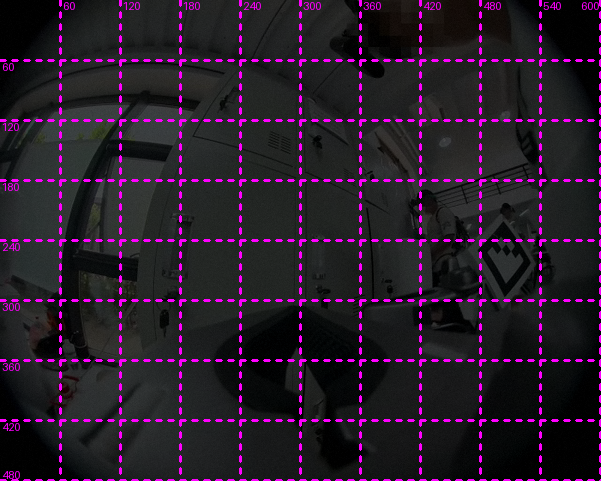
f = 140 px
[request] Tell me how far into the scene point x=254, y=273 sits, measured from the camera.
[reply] Around 25.3 cm.
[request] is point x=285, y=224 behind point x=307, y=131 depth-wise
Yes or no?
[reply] No.
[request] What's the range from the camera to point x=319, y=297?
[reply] Around 32.0 cm.
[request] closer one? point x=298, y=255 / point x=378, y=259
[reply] Point x=298, y=255.
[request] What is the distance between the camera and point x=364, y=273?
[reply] Around 43.1 cm.
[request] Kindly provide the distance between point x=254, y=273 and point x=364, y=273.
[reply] Around 35.0 cm.
